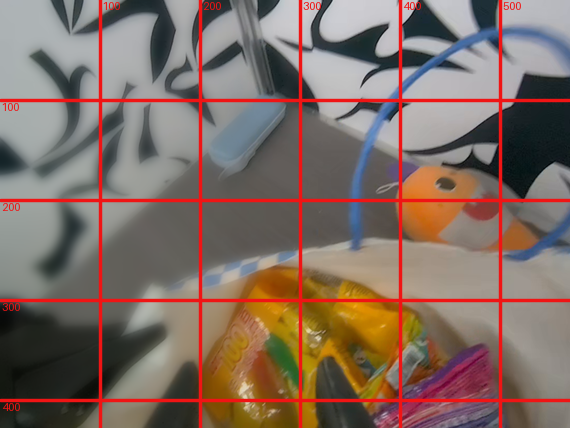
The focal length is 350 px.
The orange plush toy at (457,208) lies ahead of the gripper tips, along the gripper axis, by 0.281 m.
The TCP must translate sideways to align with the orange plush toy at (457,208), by 0.221 m to the right.
